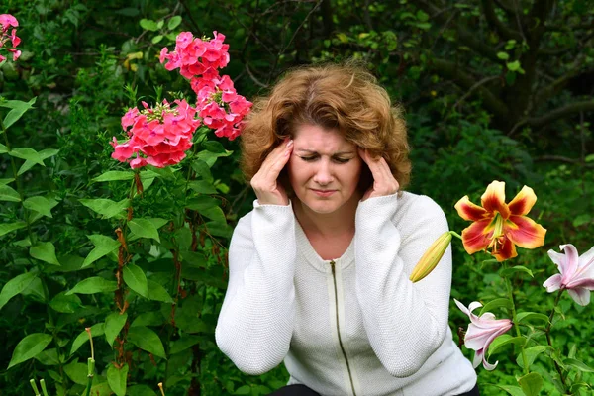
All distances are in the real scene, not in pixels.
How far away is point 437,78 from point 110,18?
161 centimetres

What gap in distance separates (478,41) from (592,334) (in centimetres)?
185

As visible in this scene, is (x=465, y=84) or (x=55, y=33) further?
(x=465, y=84)

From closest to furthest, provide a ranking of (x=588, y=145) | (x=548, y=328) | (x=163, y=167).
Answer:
(x=548, y=328), (x=163, y=167), (x=588, y=145)

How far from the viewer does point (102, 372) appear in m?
2.64

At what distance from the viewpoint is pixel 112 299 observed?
326cm

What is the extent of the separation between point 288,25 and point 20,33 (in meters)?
1.17

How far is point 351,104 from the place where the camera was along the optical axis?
2.16 meters

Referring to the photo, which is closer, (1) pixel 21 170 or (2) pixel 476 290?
(1) pixel 21 170

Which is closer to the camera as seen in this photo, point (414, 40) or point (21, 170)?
point (21, 170)

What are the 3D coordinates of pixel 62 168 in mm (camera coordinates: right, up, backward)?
(-659, 82, -2471)

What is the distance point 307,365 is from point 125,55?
147cm

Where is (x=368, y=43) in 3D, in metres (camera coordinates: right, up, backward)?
(0.30, 0.65, -3.67)

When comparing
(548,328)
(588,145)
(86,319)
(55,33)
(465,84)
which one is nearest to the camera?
(548,328)

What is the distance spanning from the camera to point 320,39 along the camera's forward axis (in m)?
4.00

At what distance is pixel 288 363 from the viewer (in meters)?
2.47

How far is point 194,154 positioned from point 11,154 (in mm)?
450

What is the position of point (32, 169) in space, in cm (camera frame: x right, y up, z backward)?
(-96, 10, -317)

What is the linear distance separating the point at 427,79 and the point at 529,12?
2.08ft

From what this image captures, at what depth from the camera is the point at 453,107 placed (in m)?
4.32

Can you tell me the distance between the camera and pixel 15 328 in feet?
8.49

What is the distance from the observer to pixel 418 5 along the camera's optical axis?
454cm

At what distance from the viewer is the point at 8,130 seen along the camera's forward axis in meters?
2.88
